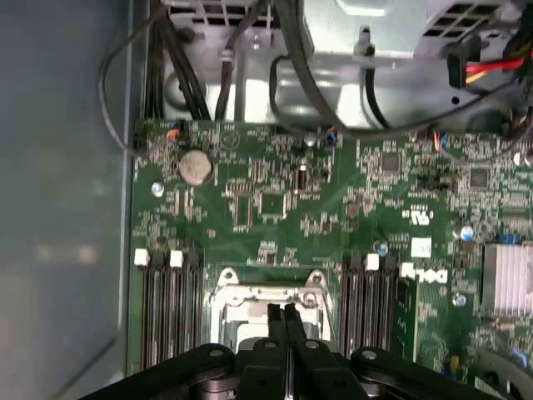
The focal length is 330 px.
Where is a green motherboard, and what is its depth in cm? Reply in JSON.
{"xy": [396, 224], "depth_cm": 21.2}
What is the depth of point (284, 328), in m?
0.131
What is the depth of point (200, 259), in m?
0.203
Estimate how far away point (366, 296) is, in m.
0.208
